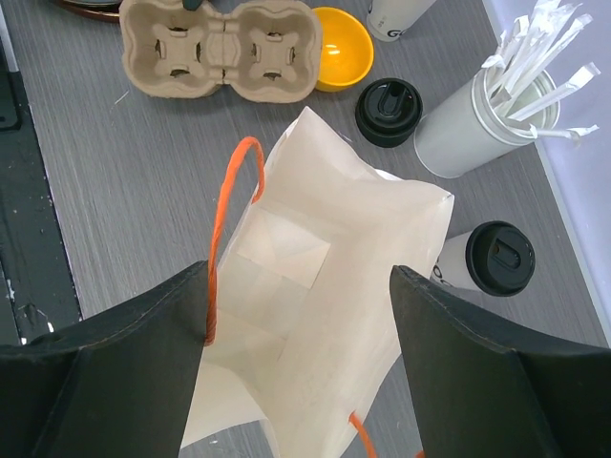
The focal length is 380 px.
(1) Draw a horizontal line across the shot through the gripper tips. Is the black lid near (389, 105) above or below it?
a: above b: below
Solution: a
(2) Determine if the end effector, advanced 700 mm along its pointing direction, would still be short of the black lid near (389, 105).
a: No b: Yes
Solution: a
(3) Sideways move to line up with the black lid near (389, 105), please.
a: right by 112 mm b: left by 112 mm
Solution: a
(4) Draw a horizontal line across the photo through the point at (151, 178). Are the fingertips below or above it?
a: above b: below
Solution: b
